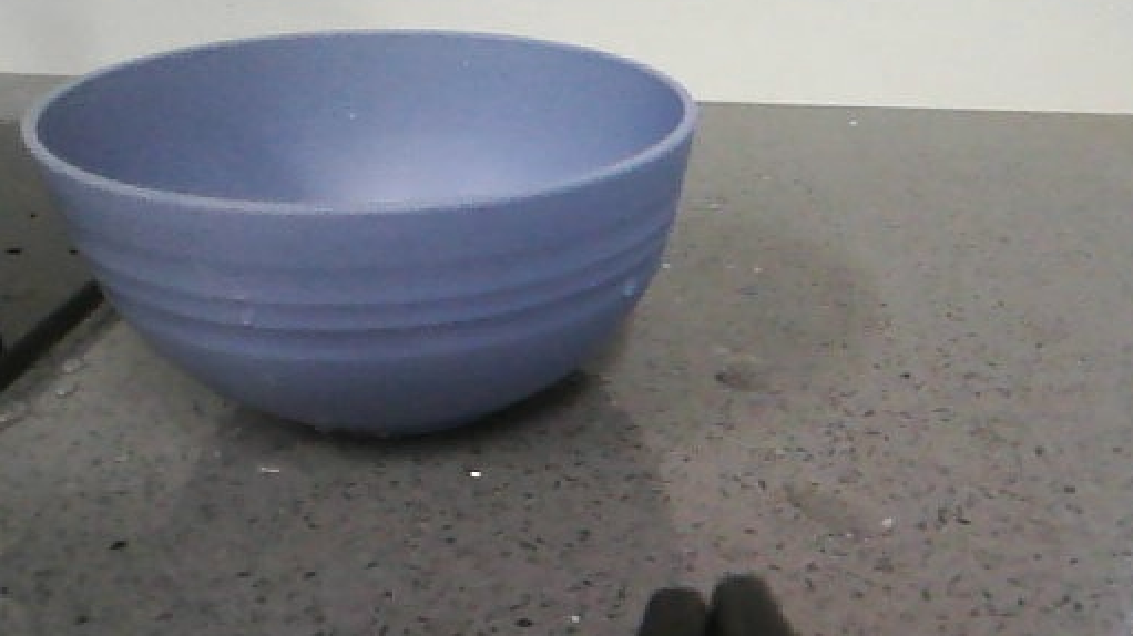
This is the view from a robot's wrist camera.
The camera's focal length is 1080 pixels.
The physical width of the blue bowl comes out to 12.0 centimetres.
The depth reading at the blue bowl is 19.7 centimetres.
